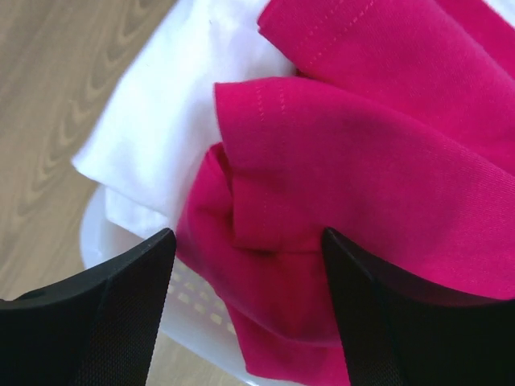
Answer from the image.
forward TCP travel left to the red cloth at (390,153): 1.4 cm
the red cloth at (390,153) horizontal side vs hand: right
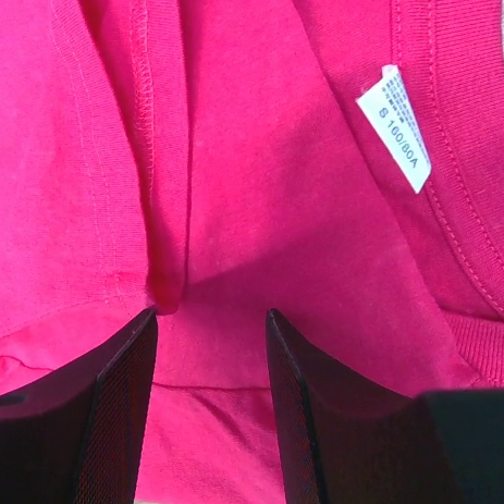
forward TCP travel left to the small white label at (386,106): 0.7 cm
the small white label at (386,106) horizontal side vs hand: right
